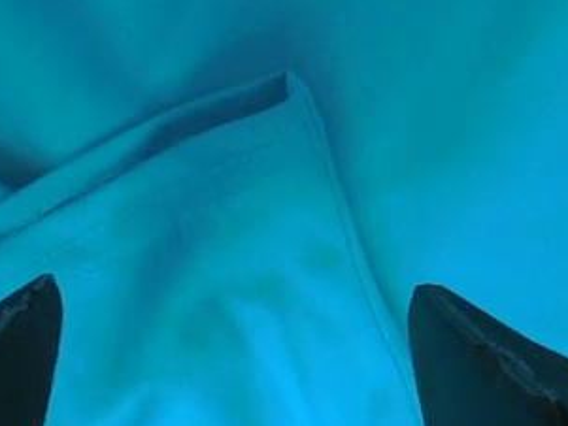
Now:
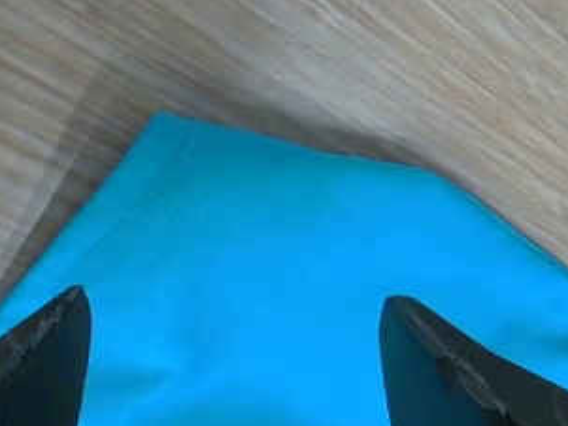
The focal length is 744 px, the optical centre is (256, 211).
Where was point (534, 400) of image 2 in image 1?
on the gripper
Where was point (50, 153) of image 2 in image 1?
out of view
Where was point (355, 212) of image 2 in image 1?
out of view
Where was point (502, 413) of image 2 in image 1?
on the gripper
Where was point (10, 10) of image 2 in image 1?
out of view
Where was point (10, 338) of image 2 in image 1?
on the gripper
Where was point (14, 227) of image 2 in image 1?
out of view
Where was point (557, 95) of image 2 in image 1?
out of view
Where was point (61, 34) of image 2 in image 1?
out of view
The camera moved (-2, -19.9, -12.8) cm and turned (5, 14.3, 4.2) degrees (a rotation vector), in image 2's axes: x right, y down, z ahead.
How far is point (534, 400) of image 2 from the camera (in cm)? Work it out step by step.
Same point in image 1: it moves with the camera, so can't triangulate
Depth ≈ 8.9 cm
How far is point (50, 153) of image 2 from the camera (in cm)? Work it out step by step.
Same point in image 1: out of view, so can't triangulate
Depth ≈ 17.7 cm
